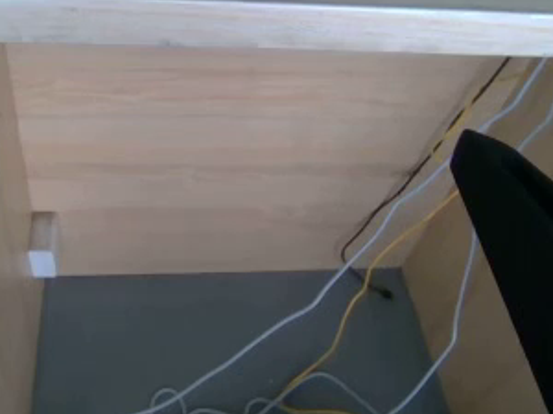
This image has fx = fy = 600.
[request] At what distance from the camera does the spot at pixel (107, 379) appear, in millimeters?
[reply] About 1034 millimeters from the camera.
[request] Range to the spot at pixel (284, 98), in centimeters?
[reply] Approximately 88.3 centimeters.
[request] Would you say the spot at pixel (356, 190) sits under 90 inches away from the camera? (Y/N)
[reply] Y
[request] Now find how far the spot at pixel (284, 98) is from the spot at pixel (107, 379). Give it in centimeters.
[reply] Somewhere around 57.1 centimeters.
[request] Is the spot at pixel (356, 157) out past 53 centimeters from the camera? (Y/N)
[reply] Y
